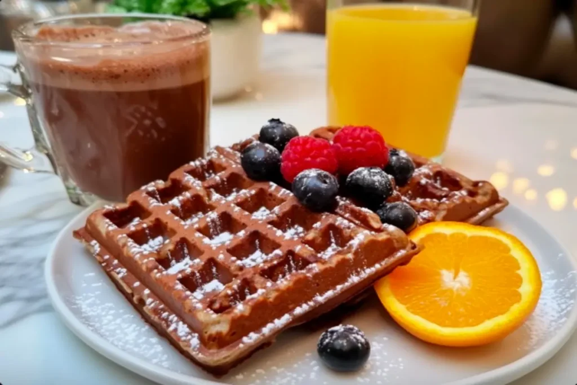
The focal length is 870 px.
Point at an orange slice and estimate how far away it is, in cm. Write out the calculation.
Position in the image: (462, 285)
Endpoints: (379, 296), (539, 274)
Size in the image = √((539 − 379)² + (296 − 274)²) = 162 px
Actual size ≈ 6.3 cm
Depth = focal length × actual size / size in the image = 870 × 6.3 / 162 = 33.8 cm
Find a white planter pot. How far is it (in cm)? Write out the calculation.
Position in the image: (234, 54)
Endpoints: (225, 98), (243, 16)
Size in the image = √((243 − 225)² + (98 − 16)²) = 84 px
Actual size ≈ 5.6 cm
Depth = focal length × actual size / size in the image = 870 × 5.6 / 84 = 58.0 cm
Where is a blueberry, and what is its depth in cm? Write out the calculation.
Position in the image: (344, 348)
Endpoints: (316, 344), (369, 352)
Size in the image = √((369 − 316)² + (352 − 344)²) = 54 px
Actual size ≈ 1.9 cm
Depth = focal length × actual size / size in the image = 870 × 1.9 / 54 = 30.6 cm
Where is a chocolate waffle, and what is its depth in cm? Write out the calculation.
Position in the image: (236, 257)
Endpoints: (74, 234), (407, 261)
Size in the image = √((407 − 74)² + (261 − 234)²) = 334 px
Actual size ≈ 13.5 cm
Depth = focal length × actual size / size in the image = 870 × 13.5 / 334 = 35.2 cm
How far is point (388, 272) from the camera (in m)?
0.35
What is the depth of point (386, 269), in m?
0.35
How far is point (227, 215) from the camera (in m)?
0.38
